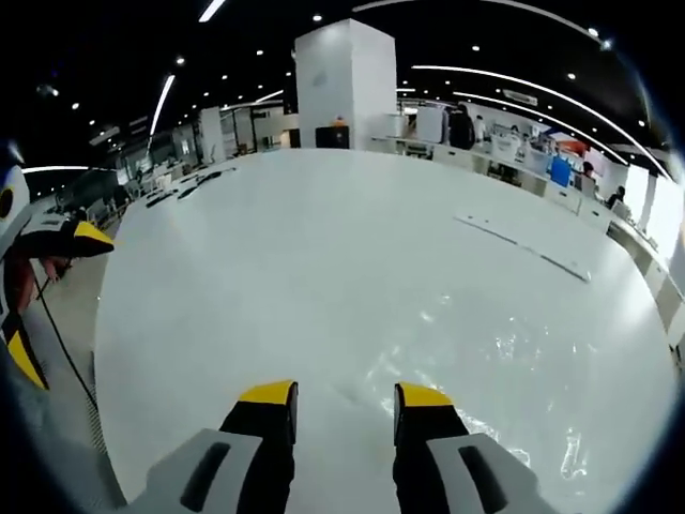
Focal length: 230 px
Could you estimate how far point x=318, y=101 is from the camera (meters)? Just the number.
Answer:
2.088
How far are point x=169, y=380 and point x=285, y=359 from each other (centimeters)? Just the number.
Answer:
11.6
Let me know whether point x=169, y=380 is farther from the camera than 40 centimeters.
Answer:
nope
